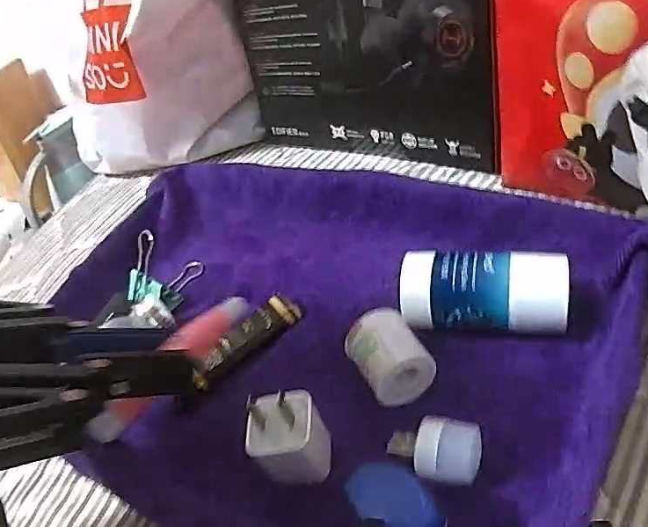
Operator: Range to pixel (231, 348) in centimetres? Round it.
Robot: I'd estimate 27 centimeters.
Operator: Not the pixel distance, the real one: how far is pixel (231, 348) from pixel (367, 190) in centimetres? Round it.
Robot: Around 12 centimeters, point to point.
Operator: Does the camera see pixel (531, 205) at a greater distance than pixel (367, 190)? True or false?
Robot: false
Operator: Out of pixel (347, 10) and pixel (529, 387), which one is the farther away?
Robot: The farther one is pixel (347, 10).
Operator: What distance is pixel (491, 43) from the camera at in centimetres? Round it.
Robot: 30 centimeters, roughly.
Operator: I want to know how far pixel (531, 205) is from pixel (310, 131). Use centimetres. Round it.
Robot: About 23 centimeters apart.
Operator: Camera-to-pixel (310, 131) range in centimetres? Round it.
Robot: 44 centimeters from the camera.
